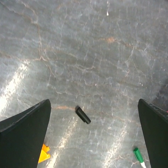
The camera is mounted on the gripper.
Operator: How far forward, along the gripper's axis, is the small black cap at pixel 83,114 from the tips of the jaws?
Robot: 7.4 cm.
